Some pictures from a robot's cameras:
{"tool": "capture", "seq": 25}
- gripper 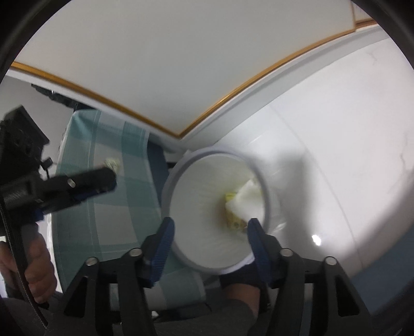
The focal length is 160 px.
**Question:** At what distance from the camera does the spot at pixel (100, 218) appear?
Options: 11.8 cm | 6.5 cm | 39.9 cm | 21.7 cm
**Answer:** 21.7 cm

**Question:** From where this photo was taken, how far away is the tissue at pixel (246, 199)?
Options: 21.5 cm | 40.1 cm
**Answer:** 40.1 cm

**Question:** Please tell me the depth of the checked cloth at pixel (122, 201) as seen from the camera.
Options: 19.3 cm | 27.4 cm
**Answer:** 27.4 cm

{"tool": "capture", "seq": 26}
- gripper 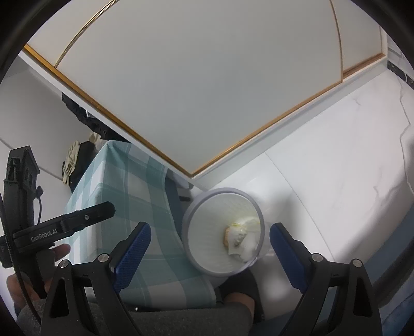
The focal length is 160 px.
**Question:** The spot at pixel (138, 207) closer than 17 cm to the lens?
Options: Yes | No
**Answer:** No

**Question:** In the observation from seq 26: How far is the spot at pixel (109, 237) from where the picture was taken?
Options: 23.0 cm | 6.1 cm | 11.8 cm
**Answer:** 23.0 cm

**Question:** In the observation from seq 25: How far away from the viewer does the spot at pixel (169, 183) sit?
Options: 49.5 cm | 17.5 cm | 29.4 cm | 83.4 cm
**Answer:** 29.4 cm

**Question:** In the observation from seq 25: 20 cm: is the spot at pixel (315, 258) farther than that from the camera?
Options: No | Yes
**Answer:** Yes

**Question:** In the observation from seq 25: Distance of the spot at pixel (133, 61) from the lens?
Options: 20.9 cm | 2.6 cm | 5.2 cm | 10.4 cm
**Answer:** 20.9 cm

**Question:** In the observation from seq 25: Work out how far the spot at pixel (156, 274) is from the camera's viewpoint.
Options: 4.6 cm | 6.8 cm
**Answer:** 6.8 cm

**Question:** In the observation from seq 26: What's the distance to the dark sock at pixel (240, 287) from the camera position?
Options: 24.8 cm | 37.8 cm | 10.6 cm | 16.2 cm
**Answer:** 37.8 cm

